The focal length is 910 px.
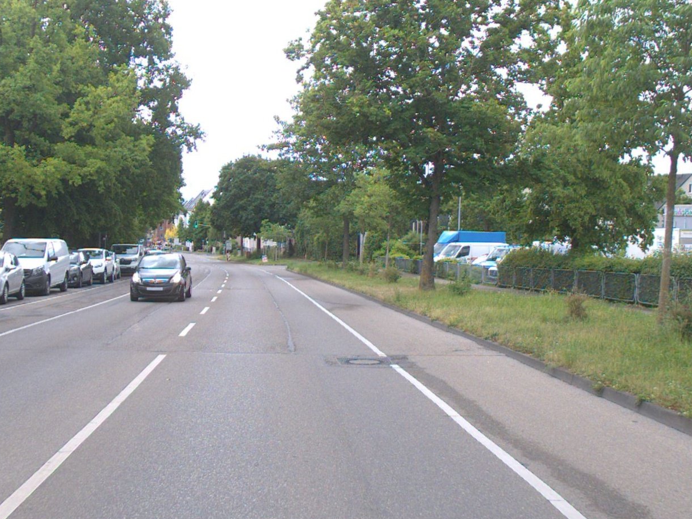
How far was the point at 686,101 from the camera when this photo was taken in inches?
503

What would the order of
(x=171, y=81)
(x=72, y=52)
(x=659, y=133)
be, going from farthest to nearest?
1. (x=171, y=81)
2. (x=72, y=52)
3. (x=659, y=133)

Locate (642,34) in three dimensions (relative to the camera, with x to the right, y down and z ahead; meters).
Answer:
(4.20, -3.04, 13.18)

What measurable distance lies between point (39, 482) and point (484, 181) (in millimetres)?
29107

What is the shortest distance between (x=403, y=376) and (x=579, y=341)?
347cm

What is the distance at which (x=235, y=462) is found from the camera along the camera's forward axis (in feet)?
22.4

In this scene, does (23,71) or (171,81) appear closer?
(23,71)

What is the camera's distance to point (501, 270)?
4171 cm

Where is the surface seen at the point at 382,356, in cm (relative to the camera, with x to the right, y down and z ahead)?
(55, 141, 1407)

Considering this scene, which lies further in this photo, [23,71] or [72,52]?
[72,52]

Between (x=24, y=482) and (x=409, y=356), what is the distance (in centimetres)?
856

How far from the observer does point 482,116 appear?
26770 millimetres

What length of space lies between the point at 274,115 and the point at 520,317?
41.2 metres

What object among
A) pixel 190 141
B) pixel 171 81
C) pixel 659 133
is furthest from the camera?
pixel 190 141

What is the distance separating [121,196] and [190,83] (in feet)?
47.1

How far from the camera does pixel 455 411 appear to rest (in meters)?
9.30

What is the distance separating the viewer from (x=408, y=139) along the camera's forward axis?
28.1 meters

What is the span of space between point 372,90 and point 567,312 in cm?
1217

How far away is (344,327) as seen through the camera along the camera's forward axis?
19.4 metres

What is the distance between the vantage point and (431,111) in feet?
95.0

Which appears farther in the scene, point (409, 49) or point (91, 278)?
point (91, 278)

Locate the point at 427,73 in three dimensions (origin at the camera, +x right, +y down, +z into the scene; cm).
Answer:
(238, -519, 2688)

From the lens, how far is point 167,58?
65.9 metres
